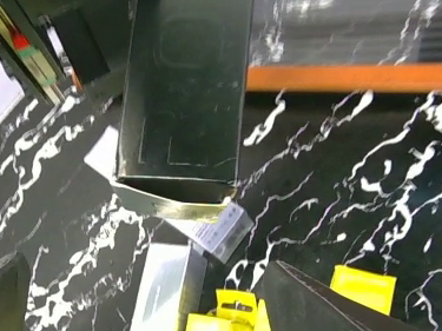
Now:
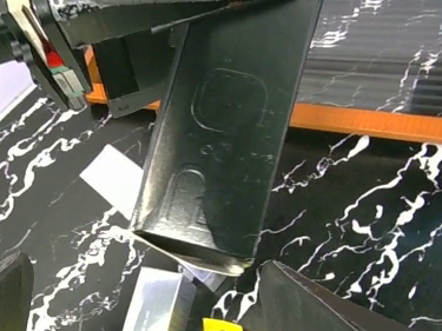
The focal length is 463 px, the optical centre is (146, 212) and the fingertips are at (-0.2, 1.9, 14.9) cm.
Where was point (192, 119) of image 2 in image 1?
[156, 64]
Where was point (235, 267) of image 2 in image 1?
[220, 197]
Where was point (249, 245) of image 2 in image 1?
[228, 169]
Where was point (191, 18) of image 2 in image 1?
out of view
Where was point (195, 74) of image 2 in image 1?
[152, 26]
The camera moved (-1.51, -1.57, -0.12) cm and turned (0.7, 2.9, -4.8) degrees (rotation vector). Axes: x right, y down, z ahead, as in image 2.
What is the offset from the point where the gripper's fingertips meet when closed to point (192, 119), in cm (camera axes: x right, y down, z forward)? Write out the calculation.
Same point in image 1: (156, 64)
Lens distortion: small
With the camera's turn undone = (156, 64) rotated by (-0.7, -2.9, 4.8) degrees = (145, 71)
Shift in y = 71 - 119 = -48 px
Pixels from centre = 71 - 212 = -141 px
Depth = (focal length * move down - pixels from centre * move ahead) / shift = (463 * (-1.57) - (-141) * (-0.12)) / (-48) = (-726.91 - 16.92) / (-48) = -743.83 / (-48) = 15.5 cm
Right of the camera = (x - centre x) * depth / focal length = (192 - 146) * 15.5 / 463 = 1.5 cm
Down from the camera = (y - centre y) * depth / focal length = (119 - 212) * 15.5 / 463 = -3.1 cm
From the fingertips = (right, down, depth) - fingertips = (1.5, -3.1, 15.5) - (-0.2, 1.9, 14.9) = (1.7, -5.0, 0.6) cm
Is that point where the fingertips would close? no
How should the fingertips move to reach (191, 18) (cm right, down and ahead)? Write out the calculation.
Same point in image 1: out of view, so can't triangulate
Depth ≈ 15.0 cm
Right of the camera = (x - centre x) * depth / focal length = (191 - 146) * 15.0 / 463 = 1.5 cm
Down from the camera = (y - centre y) * depth / focal length = (18 - 212) * 15.0 / 463 = -6.3 cm
From the fingertips = (right, down, depth) - fingertips = (1.5, -6.3, 15.0) - (-0.2, 1.9, 14.9) = (1.7, -8.2, 0.1) cm
Is that point where the fingertips would close? no
